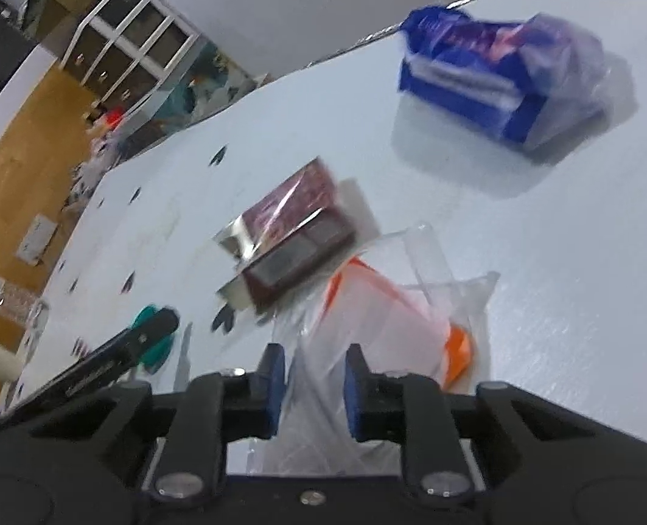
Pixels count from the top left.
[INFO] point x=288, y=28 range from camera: 104.3cm
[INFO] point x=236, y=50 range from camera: 119.2cm
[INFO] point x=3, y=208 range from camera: 125.8cm
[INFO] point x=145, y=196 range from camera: 59.2cm
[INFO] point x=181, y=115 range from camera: 115.1cm
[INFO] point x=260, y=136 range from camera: 40.2cm
